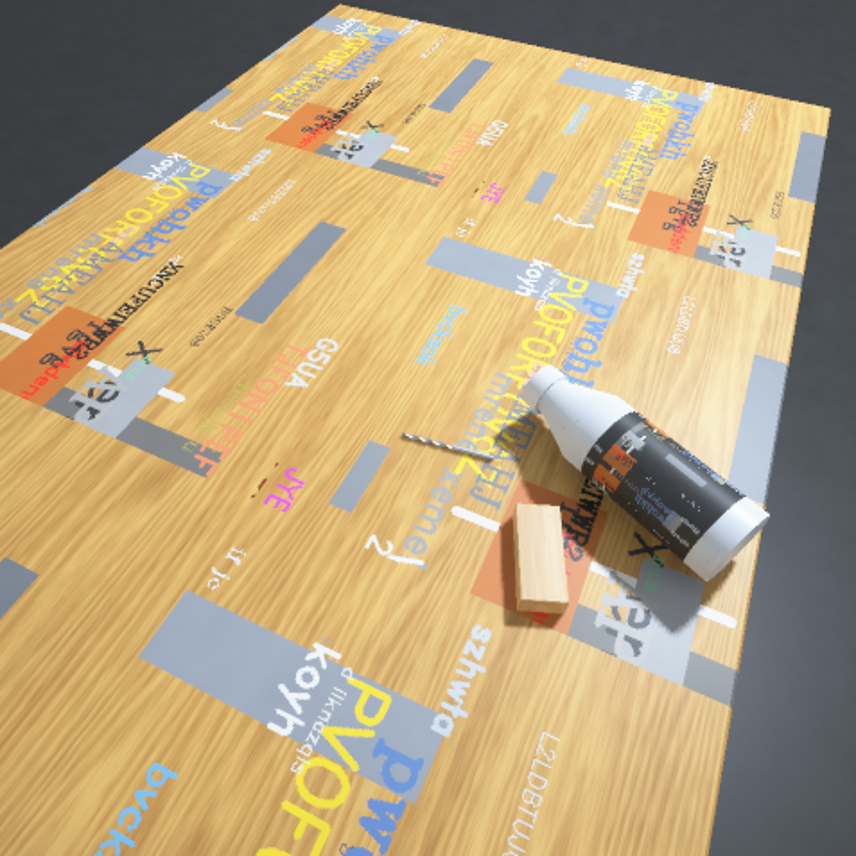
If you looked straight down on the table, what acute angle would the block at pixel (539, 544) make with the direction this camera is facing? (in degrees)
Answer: about 2 deg
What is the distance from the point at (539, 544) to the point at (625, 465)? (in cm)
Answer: about 6.7 cm
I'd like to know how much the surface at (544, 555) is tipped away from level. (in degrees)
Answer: about 0 deg
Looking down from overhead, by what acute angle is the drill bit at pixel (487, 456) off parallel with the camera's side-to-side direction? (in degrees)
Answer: about 16 deg
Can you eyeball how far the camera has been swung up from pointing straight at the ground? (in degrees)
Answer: about 39 deg
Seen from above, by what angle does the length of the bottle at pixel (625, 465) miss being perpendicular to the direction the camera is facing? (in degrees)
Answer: about 51 deg
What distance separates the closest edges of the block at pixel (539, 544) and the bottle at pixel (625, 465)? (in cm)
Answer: about 2.7 cm
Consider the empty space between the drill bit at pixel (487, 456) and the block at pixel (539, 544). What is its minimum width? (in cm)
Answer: about 4.1 cm
